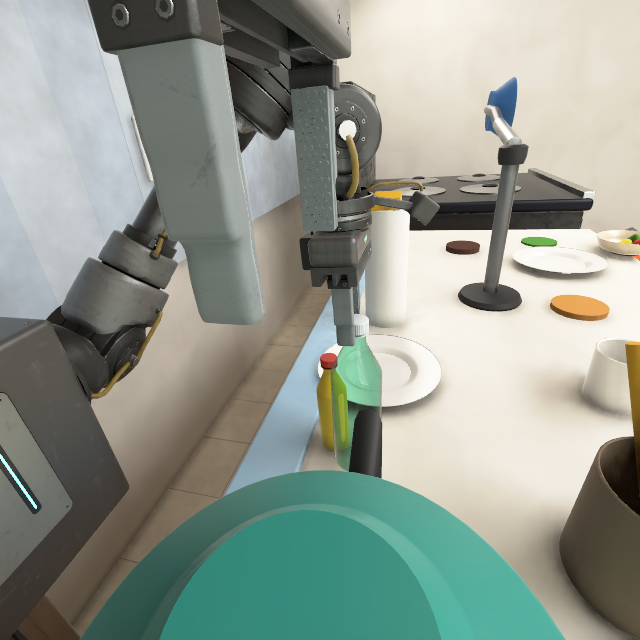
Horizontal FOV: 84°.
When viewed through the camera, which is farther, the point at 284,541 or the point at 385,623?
the point at 284,541

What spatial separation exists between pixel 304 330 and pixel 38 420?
93.48 inches

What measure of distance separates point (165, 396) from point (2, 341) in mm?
1272

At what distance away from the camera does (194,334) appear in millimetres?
1691

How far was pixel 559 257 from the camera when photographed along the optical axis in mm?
1197

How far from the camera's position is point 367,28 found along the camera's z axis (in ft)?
8.99

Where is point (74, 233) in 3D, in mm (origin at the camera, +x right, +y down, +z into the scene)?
(-705, -248, 1020)

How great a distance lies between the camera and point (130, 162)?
3.947ft

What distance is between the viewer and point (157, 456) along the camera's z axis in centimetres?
148.3

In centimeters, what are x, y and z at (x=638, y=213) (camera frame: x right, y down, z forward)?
(257.4, -86.1, 287.0)

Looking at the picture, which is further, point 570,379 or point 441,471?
point 570,379

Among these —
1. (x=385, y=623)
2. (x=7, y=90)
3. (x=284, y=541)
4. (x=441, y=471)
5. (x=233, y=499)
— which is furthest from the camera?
(x=7, y=90)

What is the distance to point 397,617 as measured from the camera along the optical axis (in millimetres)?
103

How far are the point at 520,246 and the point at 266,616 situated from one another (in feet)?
4.94

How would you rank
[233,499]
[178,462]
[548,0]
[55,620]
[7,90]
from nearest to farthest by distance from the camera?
1. [233,499]
2. [55,620]
3. [7,90]
4. [178,462]
5. [548,0]

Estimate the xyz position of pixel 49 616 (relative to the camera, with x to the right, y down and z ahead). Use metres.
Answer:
(-0.450, 0.494, 0.591)

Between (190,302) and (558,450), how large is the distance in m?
1.50

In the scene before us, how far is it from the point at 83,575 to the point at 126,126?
148.6cm

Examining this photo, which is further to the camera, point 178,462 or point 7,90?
point 178,462

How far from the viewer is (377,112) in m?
0.31

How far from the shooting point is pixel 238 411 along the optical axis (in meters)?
1.97

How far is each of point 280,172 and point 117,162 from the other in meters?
1.50

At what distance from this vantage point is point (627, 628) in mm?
328
